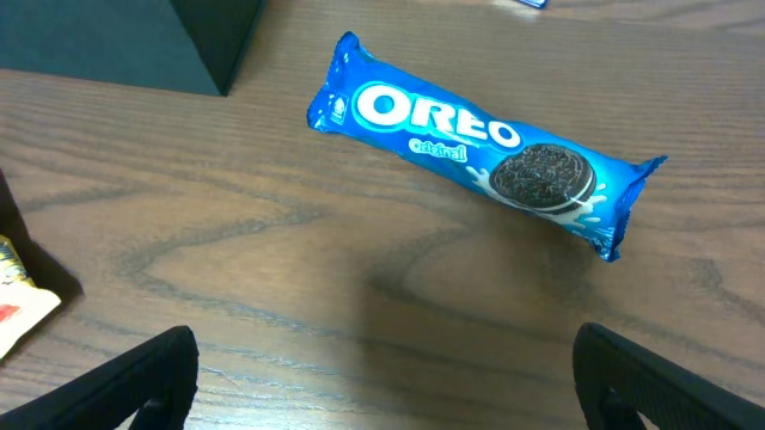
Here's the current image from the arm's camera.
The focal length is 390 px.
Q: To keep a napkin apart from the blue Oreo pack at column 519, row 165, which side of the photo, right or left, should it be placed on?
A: Left
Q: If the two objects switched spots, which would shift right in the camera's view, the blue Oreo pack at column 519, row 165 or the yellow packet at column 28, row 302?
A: The yellow packet
